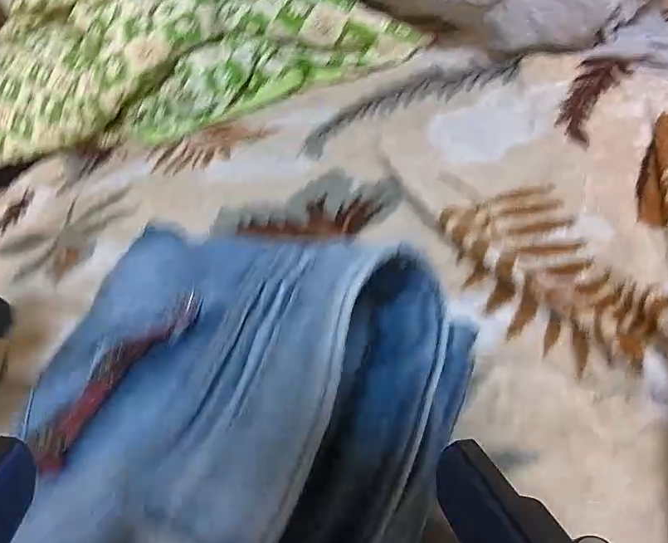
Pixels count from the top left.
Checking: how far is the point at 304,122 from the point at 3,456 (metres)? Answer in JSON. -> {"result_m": 0.419}
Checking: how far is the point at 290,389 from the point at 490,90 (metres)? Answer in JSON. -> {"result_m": 0.337}
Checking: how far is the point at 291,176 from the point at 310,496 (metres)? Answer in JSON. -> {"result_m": 0.274}
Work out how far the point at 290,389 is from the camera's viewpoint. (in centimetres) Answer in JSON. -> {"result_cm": 17.8}
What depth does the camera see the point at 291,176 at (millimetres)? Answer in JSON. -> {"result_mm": 408}
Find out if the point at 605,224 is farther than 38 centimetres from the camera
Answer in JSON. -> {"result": false}
